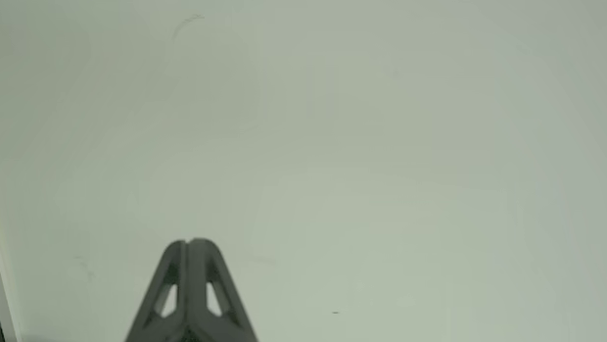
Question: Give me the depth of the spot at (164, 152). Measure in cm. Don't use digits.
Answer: fifty-one centimetres

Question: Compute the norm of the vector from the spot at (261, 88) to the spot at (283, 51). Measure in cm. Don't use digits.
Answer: four centimetres

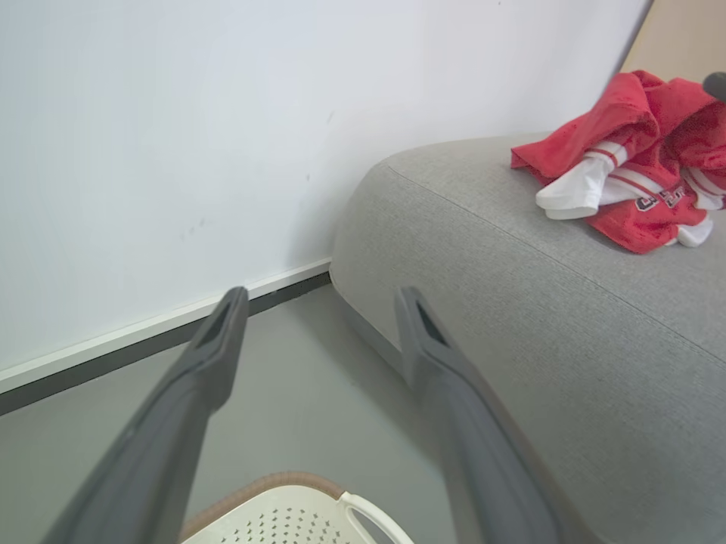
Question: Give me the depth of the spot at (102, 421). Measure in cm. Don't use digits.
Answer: forty-four centimetres

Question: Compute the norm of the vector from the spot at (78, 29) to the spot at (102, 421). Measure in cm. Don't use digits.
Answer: forty-four centimetres

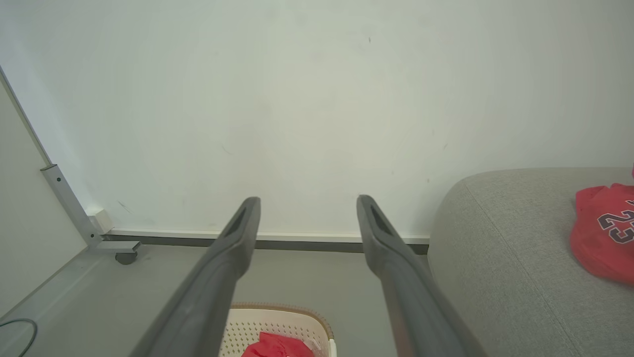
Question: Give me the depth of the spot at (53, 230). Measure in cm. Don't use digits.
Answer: sixty-eight centimetres

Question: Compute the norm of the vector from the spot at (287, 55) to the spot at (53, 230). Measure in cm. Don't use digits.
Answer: eighty-four centimetres

